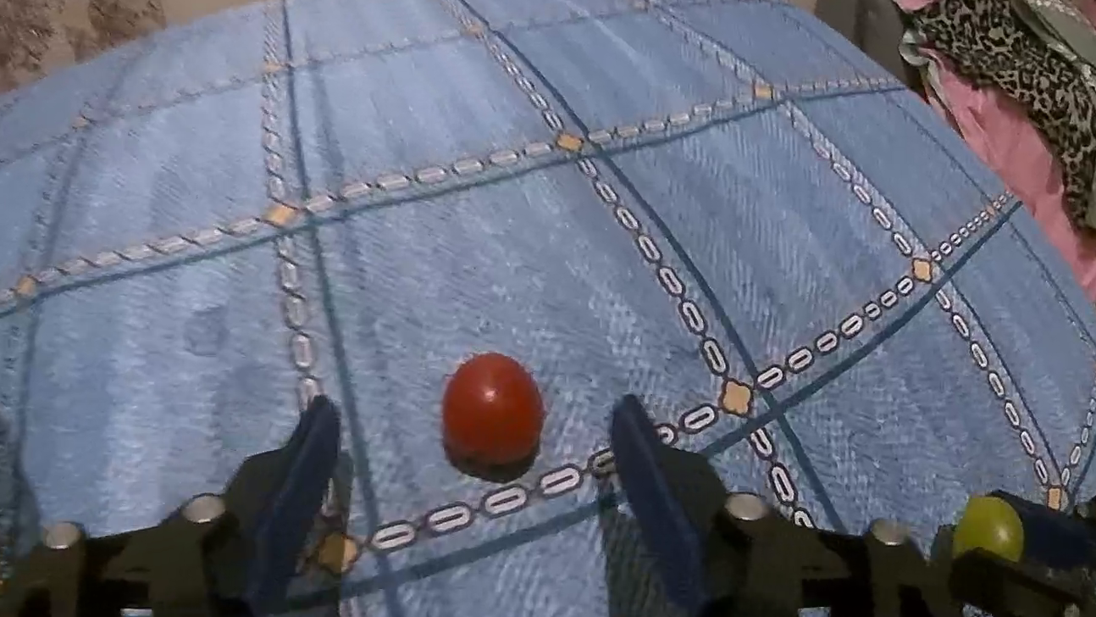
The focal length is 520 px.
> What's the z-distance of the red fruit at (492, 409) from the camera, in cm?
roughly 12.5 centimetres
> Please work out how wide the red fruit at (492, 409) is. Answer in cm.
roughly 2.6 centimetres
